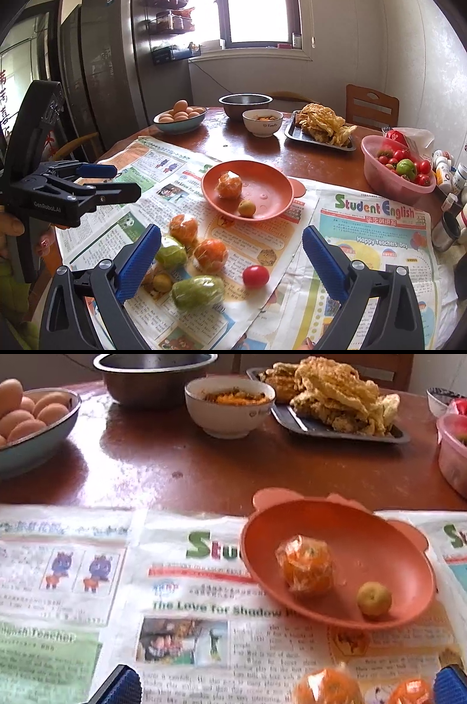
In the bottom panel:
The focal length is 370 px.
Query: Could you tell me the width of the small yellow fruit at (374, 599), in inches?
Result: 1.1
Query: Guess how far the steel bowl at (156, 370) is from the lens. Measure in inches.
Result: 15.6
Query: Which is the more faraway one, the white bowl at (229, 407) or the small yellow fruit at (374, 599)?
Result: white bowl
